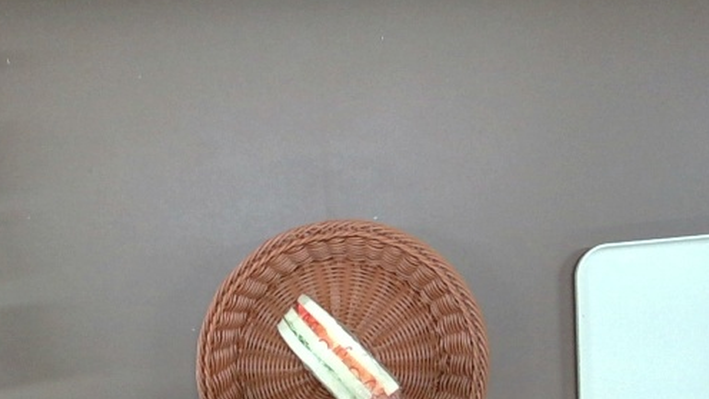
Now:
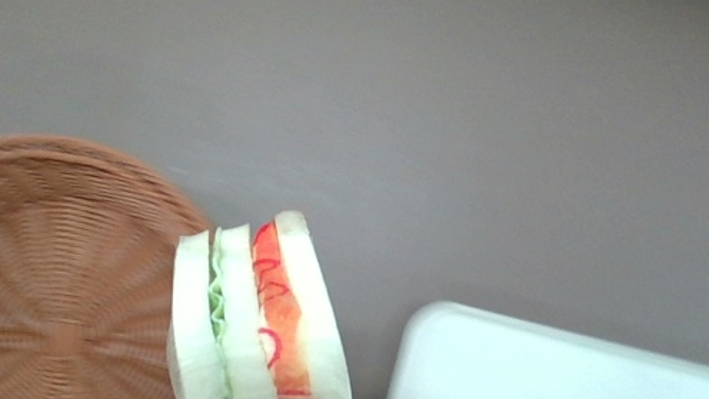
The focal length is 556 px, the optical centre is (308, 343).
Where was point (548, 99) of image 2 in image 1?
[624, 74]
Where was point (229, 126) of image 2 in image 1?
[403, 174]
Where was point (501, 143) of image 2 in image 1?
[599, 118]
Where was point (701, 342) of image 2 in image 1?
out of view
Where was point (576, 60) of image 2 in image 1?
[636, 39]
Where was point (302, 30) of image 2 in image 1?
[433, 88]
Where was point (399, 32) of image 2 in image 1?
[503, 65]
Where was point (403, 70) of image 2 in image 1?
[514, 91]
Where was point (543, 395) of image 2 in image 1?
[686, 287]
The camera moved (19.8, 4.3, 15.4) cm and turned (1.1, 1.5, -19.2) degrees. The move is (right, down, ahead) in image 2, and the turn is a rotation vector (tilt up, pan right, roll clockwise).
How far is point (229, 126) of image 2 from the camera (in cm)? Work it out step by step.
Same point in image 1: (403, 174)
Lens distortion: small
Without the rotation = (403, 174) rotated by (-1.1, -1.5, 19.2) degrees = (436, 224)
Parallax in x = 436 - 229 = 207 px
Pixels from centre = 436 - 308 = 128 px
Depth = (focal length × move right - pixels from centre × move ahead) / parallax = (556 × 19.8 - 128 × 15.4) / 207 = (11008.8 - 1971.2) / 207 = 9037.6 / 207 = 43.7 cm
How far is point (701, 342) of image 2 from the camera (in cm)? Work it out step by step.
Same point in image 1: out of view, so can't triangulate
Depth ≈ 45.2 cm
